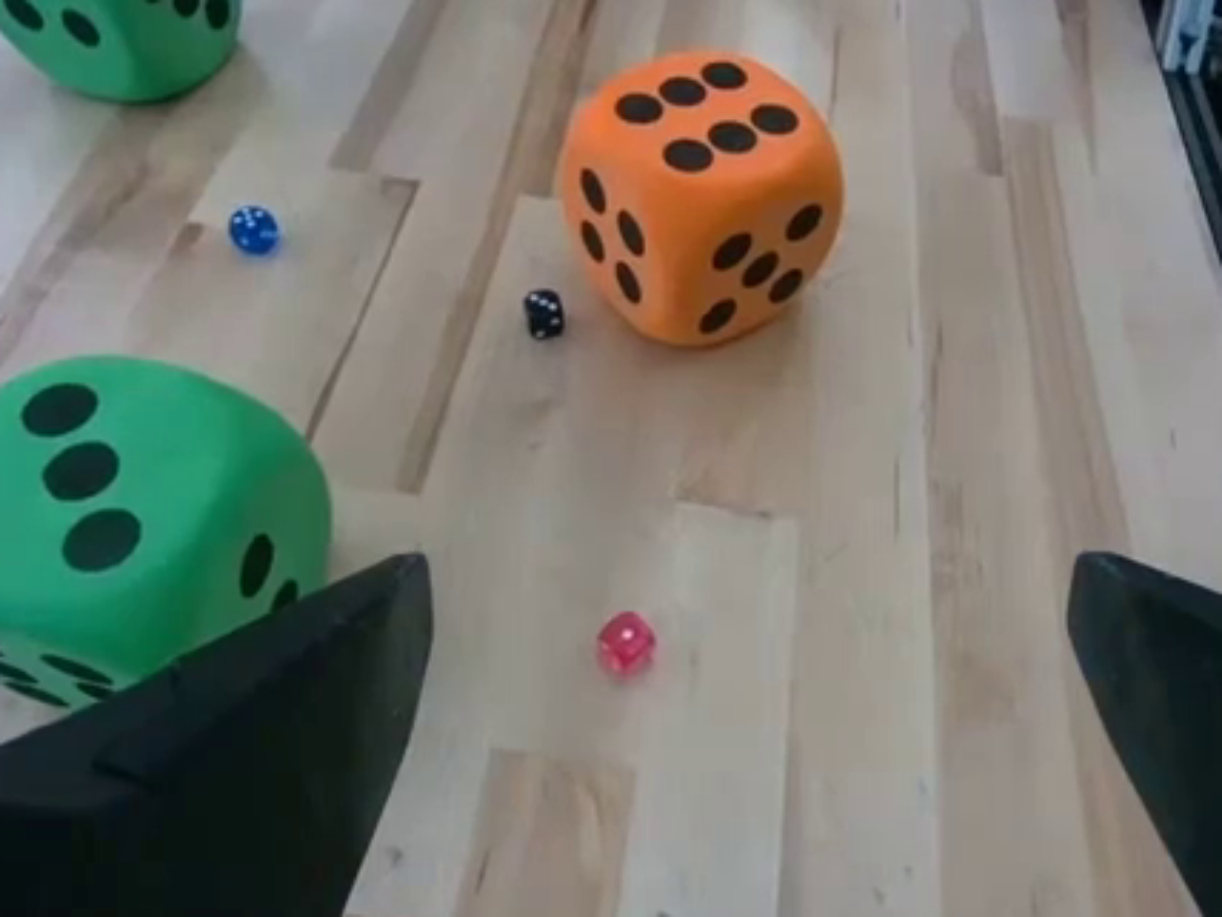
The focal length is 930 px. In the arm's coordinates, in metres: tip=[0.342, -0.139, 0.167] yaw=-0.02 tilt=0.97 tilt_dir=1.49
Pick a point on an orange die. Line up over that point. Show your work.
Orange die: at (700, 175)
Going straight down, the gripper lands at: (650, 866)
Offset right in the image ≈ 0.008 m
Offset up in the image ≈ 0.194 m
Image right, in the arm's axes = (cos(yaw), sin(yaw)) = (cos(-0.02), sin(-0.02)) = (1.000, -0.020)
Image up, in the arm's axes = (-sin(yaw), cos(yaw)) = (0.020, 1.000)
Move = offset right · image right + offset up · image up = 0.008 · (1.000, -0.020) + 0.194 · (0.020, 1.000) = (0.012, 0.194) m
Goal = tip + move = (0.342, -0.139) + (0.012, 0.194) = (0.354, 0.055) m
Distance to move = √(0.012² + 0.194²) = 0.194 m
Already lined up (within 0.02 m)? 0.194 ≥ 0.02, so no
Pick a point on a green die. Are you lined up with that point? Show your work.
Green die: at (109, 529)
Going straight down, the gripper lands at: (650, 866)
Offset right in the image ≈ -0.133 m
Offset up in the image ≈ 0.055 m
Image right, in the arm's axes = (cos(yaw), sin(yaw)) = (cos(-0.02), sin(-0.02)) = (1.000, -0.020)
Image up, in the arm's axes = (-sin(yaw), cos(yaw)) = (0.020, 1.000)
Move = offset right · image right + offset up · image up = -0.133 · (1.000, -0.020) + 0.055 · (0.020, 1.000) = (-0.132, 0.058) m
Goal = tip + move = (0.342, -0.139) + (-0.132, 0.058) = (0.210, -0.081) m
Distance to move = √((-0.132)² + 0.058²) = 0.144 m
Lined up (within 0.02 m)? 0.144 ≥ 0.02, so no
